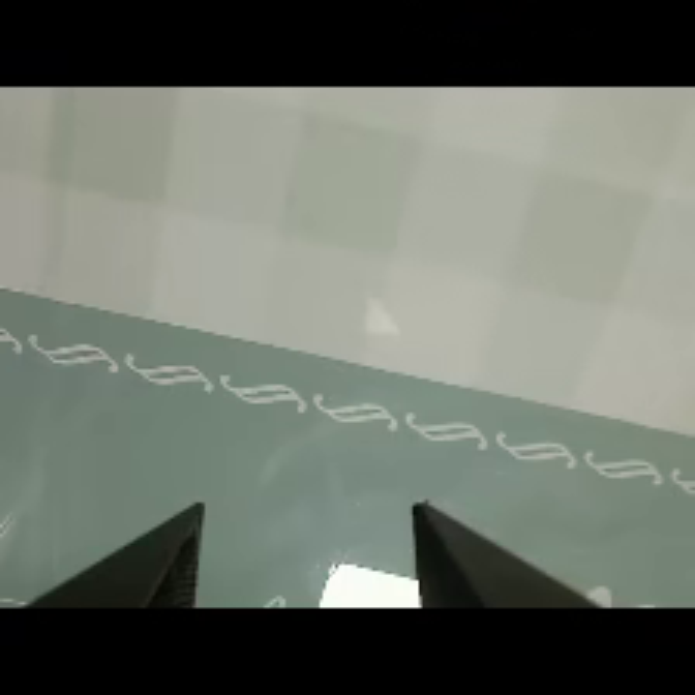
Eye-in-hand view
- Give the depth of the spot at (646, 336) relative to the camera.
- 10.2 in.
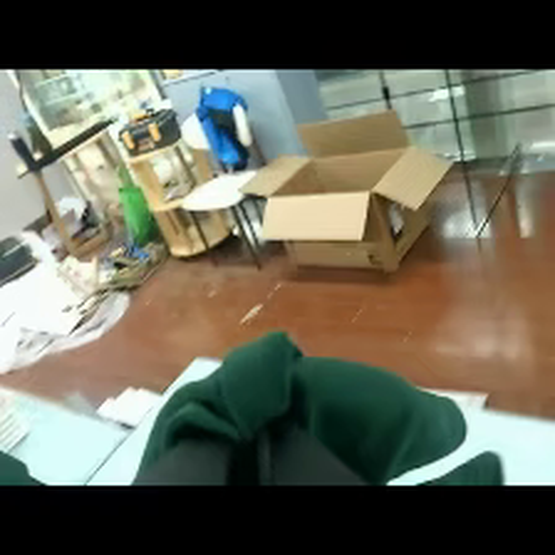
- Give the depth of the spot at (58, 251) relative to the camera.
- 165.3 in.
